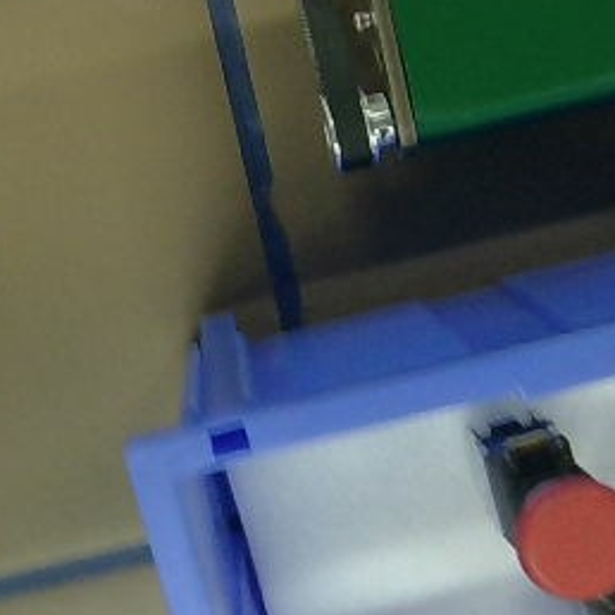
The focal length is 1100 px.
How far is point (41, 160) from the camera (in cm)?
42.6
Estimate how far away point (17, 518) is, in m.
0.445
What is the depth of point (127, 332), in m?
0.434
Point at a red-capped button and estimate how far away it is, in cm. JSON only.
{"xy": [575, 525], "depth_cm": 34.1}
